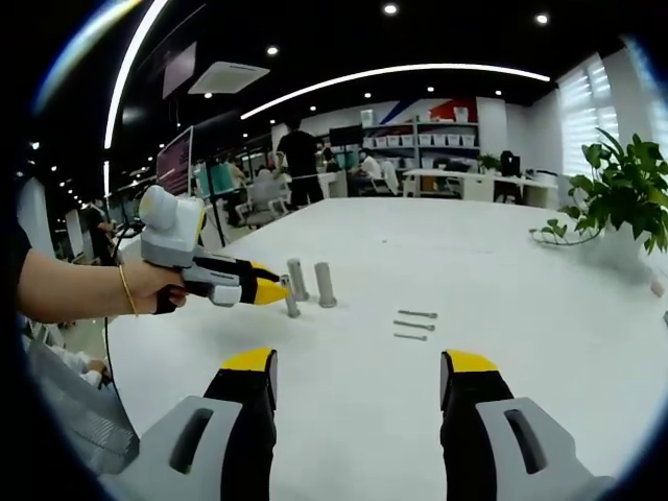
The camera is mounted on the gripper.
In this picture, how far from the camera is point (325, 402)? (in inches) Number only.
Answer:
6.8
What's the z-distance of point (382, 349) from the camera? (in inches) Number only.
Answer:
9.0
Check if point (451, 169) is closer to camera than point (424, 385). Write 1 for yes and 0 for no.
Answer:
0
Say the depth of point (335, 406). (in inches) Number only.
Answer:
6.6
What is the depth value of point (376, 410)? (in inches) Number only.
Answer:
6.3
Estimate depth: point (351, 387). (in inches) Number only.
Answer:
7.3
